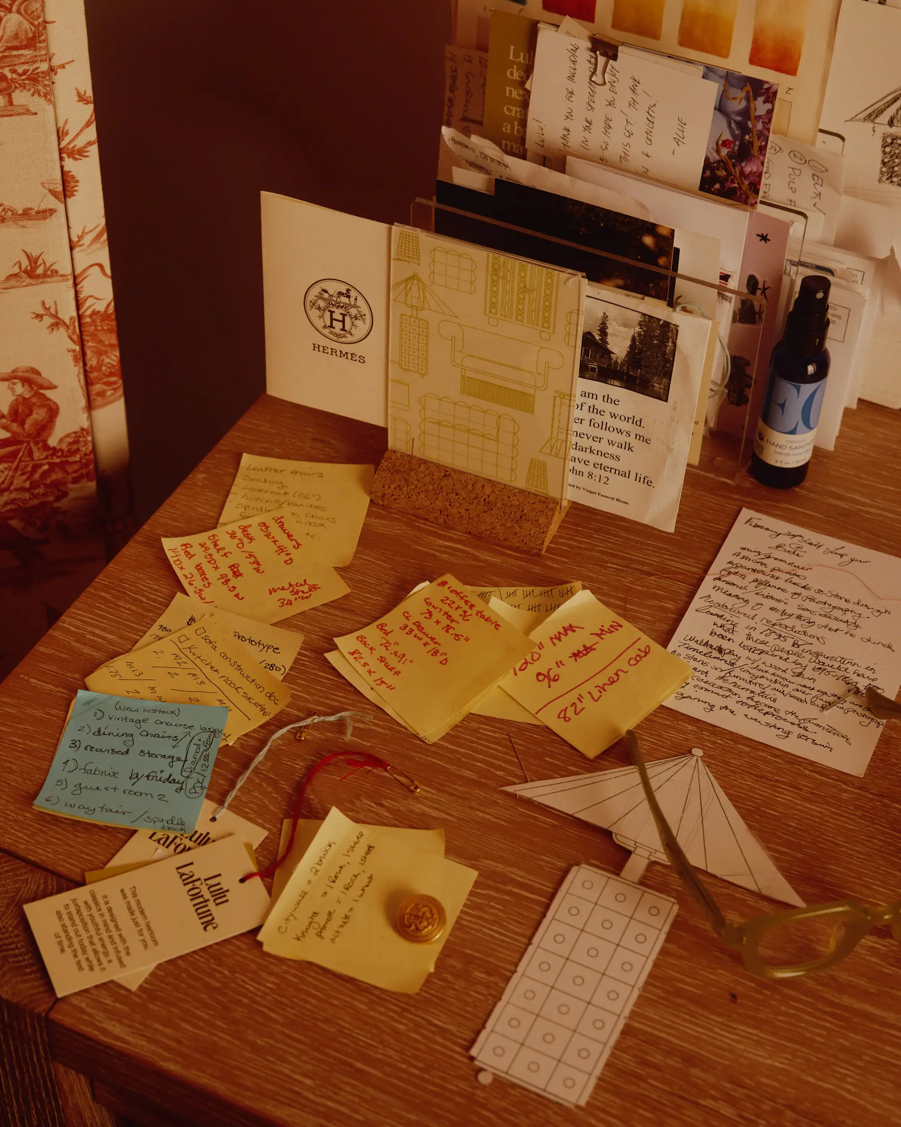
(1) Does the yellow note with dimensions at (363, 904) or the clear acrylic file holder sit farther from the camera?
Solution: The clear acrylic file holder.
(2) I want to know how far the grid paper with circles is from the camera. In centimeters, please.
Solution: 73 cm.
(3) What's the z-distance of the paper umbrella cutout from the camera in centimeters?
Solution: 79 cm.
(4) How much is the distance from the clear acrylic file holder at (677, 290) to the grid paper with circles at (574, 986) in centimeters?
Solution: 34 cm.
